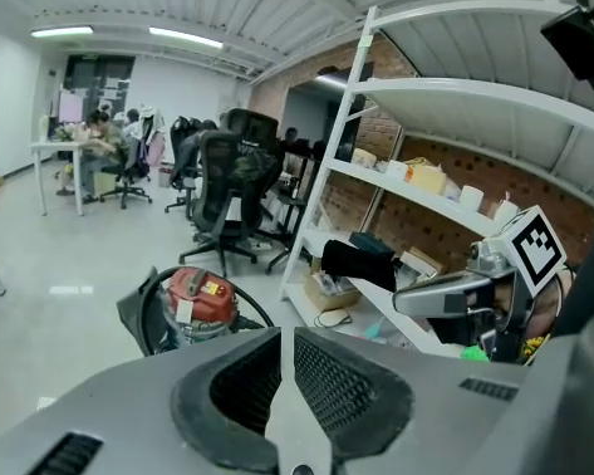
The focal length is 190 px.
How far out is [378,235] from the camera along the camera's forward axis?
145.7cm

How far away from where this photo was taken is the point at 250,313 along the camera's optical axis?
1.191m

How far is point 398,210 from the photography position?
1.321m

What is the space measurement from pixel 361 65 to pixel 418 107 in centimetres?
37.9

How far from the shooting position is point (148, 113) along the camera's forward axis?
1.576 metres

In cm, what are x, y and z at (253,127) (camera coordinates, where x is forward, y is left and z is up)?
(93.2, 23.5, 60.3)

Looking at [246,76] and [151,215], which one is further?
[246,76]

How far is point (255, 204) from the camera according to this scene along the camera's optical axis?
52.62 inches

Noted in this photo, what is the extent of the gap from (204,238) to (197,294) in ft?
3.792

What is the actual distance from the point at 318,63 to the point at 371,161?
225.9 centimetres

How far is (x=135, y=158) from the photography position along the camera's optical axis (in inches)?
67.15

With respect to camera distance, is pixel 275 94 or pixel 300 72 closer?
pixel 300 72

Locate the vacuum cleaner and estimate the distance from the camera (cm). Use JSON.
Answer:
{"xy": [197, 302], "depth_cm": 64.4}

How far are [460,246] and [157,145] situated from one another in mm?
3101

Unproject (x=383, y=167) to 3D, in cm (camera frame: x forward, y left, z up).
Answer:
(95.5, -47.4, 37.8)

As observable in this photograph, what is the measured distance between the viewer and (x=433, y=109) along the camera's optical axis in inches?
27.40

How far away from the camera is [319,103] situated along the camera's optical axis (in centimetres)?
137.8

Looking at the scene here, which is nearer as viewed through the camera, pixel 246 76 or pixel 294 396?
pixel 294 396
